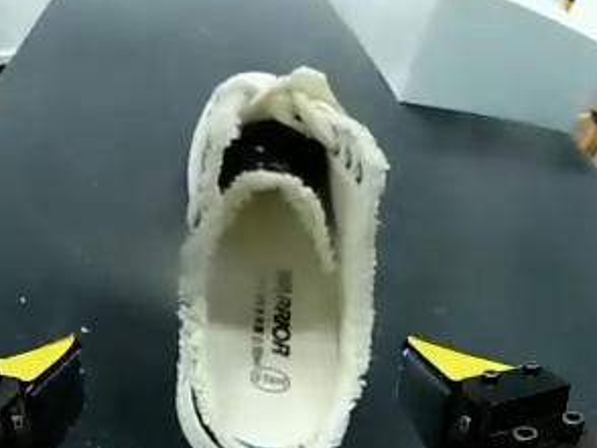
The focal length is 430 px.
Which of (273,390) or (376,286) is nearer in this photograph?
(273,390)

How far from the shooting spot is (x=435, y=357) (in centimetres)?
9.9

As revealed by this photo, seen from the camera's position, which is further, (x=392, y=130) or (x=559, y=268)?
(x=392, y=130)

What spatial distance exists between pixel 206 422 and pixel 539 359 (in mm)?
222

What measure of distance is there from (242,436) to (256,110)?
0.16m

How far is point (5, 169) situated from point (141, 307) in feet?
0.48

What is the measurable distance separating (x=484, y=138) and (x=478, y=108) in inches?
1.97

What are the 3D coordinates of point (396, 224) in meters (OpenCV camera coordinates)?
(0.070, 0.000, 0.299)

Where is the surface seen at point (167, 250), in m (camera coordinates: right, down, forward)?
(-0.074, 0.016, 0.237)

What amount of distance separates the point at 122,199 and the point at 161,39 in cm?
23.5

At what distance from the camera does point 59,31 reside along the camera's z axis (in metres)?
0.39

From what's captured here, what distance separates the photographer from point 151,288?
21.8cm

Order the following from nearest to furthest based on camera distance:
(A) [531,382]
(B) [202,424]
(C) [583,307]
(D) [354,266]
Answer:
(A) [531,382] < (B) [202,424] < (D) [354,266] < (C) [583,307]

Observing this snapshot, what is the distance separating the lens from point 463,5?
345 millimetres

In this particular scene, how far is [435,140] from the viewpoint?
0.39m

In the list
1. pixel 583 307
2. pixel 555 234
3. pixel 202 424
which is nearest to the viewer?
pixel 202 424

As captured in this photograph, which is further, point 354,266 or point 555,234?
point 555,234

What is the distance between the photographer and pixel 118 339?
194mm

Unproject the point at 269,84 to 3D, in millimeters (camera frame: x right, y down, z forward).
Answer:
(-15, -77, 228)

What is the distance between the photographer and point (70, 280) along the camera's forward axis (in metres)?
0.21

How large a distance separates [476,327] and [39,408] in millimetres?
250

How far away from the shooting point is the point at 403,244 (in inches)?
11.31

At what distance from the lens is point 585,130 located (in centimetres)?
179.0
